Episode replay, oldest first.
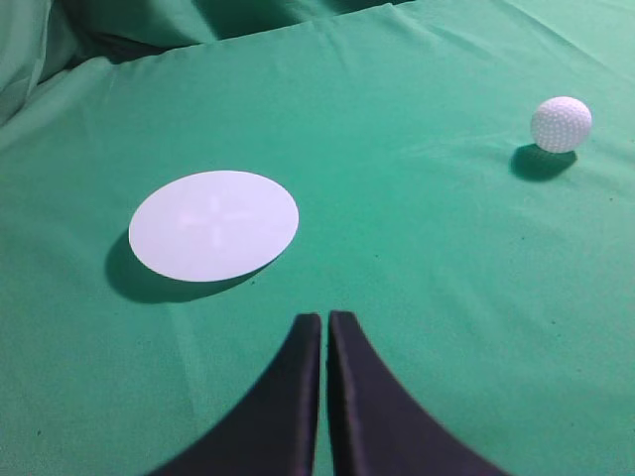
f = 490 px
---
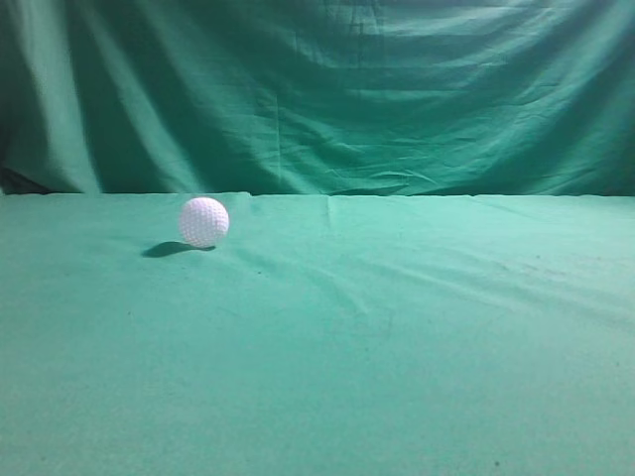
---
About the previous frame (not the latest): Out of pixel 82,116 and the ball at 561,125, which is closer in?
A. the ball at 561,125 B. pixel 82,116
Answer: A
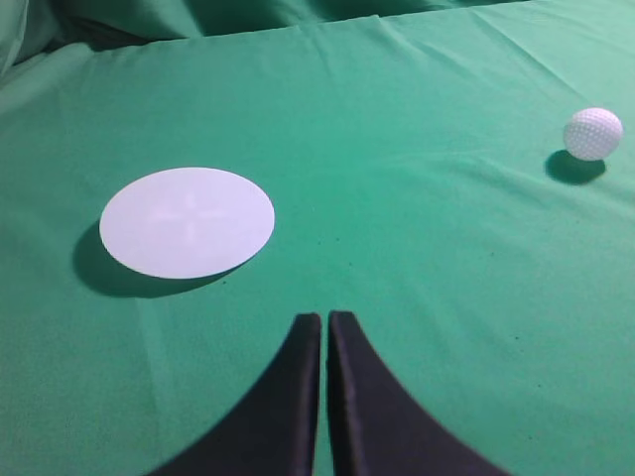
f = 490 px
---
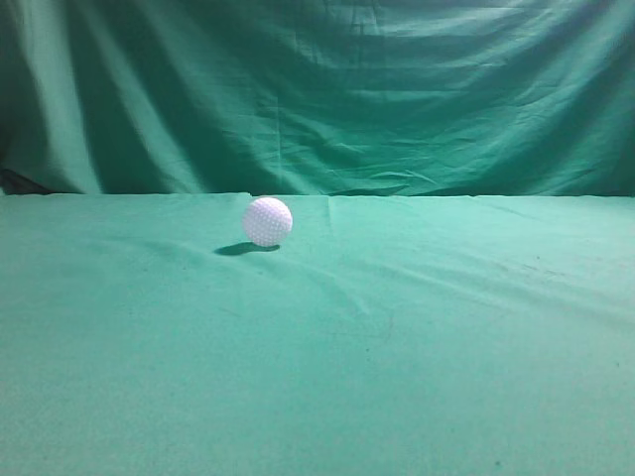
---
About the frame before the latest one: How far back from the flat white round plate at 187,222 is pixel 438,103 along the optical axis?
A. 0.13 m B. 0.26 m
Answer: A
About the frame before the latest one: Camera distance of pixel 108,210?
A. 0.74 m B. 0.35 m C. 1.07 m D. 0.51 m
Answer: B
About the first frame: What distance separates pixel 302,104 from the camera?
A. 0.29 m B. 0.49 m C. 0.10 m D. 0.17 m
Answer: B
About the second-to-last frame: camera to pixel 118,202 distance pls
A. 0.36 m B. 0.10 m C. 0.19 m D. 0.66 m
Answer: A
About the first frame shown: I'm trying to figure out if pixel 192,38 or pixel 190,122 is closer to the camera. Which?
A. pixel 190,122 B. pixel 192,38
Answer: A
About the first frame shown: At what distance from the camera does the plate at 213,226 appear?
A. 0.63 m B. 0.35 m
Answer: B
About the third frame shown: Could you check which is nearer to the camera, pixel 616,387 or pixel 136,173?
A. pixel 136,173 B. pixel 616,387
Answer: B
